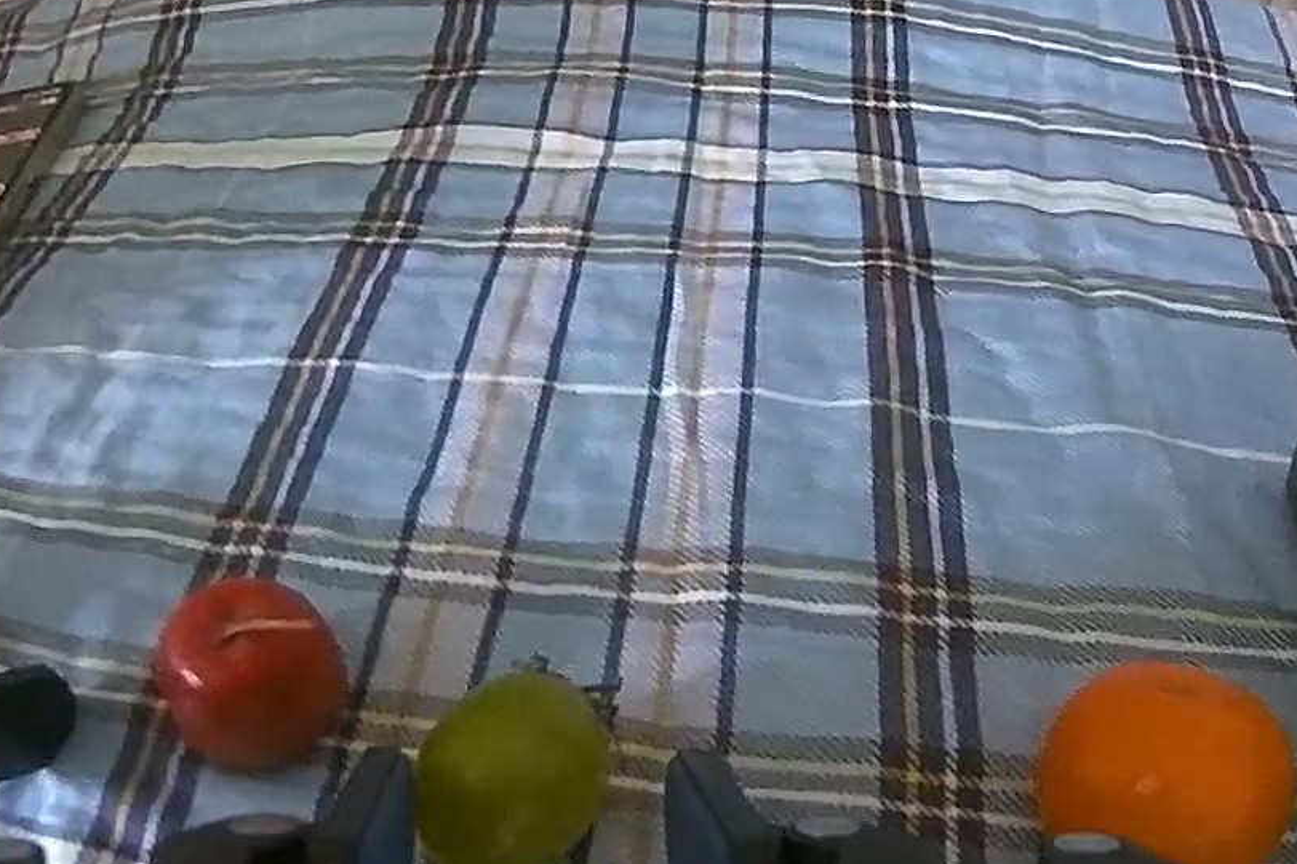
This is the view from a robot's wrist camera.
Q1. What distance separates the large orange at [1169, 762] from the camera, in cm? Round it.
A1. Roughly 14 cm from the viewpoint.

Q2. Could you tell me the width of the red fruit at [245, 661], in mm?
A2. Somewhere near 29 mm.

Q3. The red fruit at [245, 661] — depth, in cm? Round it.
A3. The camera is 18 cm from the red fruit at [245, 661].

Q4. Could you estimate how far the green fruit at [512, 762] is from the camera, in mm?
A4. It's about 143 mm away.

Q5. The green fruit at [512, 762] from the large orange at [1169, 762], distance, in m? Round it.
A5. It's about 0.09 m.

